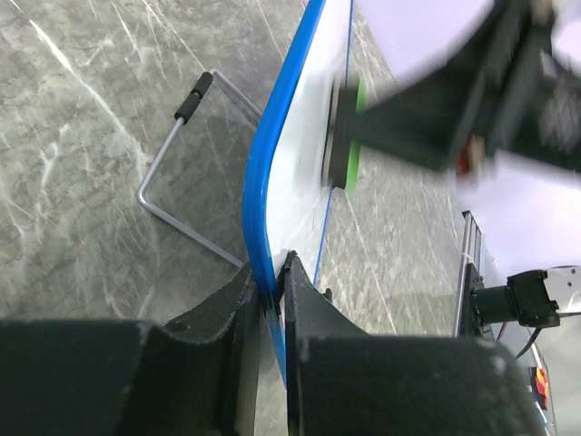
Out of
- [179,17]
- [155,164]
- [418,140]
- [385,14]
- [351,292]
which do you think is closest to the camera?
[418,140]

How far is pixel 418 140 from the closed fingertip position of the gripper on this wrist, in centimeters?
11.9

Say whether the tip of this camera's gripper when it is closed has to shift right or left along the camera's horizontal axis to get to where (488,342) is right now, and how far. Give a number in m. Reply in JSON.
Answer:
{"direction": "right", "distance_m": 0.025}

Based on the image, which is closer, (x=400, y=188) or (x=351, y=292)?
(x=351, y=292)

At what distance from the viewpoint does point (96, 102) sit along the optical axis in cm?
22.4

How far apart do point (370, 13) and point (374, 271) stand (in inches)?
22.66

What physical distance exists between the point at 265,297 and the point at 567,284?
584 mm

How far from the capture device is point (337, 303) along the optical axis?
0.350m

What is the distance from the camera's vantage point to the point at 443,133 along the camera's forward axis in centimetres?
20.2

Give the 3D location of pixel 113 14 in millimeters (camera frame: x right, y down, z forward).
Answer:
(-127, -148, 253)

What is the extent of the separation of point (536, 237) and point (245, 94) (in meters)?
0.808

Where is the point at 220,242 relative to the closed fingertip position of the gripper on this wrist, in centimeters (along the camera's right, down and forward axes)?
(-4.5, -0.1, 11.5)

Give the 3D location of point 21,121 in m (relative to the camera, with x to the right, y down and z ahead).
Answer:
(-0.144, -0.053, 0.189)

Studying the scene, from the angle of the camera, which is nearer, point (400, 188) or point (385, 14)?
point (400, 188)

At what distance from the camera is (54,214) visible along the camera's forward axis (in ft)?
0.616

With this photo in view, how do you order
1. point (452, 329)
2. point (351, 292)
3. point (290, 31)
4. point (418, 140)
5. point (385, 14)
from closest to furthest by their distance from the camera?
1. point (418, 140)
2. point (351, 292)
3. point (290, 31)
4. point (452, 329)
5. point (385, 14)

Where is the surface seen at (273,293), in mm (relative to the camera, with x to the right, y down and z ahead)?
(-5, 24, 118)

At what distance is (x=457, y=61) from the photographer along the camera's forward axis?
7.76 inches

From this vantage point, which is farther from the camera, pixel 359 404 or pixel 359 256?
pixel 359 256

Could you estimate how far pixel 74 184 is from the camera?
7.85 inches

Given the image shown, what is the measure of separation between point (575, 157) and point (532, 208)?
0.721m

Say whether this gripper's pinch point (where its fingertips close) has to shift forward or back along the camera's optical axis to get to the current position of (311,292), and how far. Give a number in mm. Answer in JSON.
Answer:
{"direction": "back", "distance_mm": 49}

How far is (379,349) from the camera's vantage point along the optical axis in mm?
33

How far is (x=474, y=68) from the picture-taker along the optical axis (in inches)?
7.65

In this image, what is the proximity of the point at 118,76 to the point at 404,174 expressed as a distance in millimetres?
476

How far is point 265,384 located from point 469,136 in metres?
0.212

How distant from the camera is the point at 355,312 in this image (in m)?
0.369
